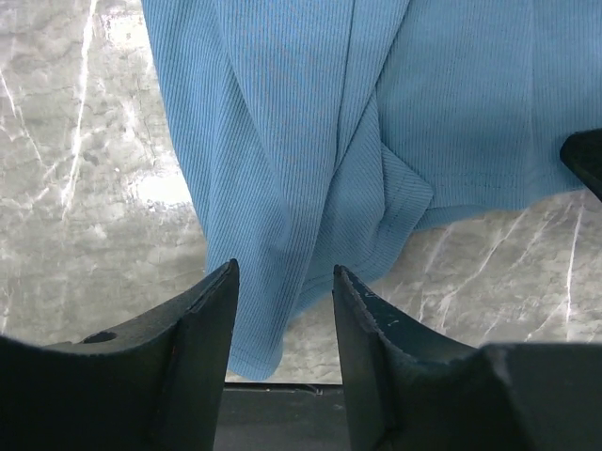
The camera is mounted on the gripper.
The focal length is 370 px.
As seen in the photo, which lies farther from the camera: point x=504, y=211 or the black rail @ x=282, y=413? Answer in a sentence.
Of the two, point x=504, y=211 and the black rail @ x=282, y=413, the farther is the black rail @ x=282, y=413.

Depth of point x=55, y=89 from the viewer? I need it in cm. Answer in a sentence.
The distance from the camera to point x=55, y=89 is 17.9cm.

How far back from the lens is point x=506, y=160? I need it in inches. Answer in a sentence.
The camera is separated from point x=506, y=160 by 7.2in.

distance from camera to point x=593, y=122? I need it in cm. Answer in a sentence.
The distance between the lens and point x=593, y=122 is 17.6cm.

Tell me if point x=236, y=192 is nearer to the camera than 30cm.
Yep.

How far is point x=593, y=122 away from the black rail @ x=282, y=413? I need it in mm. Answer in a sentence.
The straight-line distance between point x=593, y=122 and the black rail @ x=282, y=413 is 241mm.

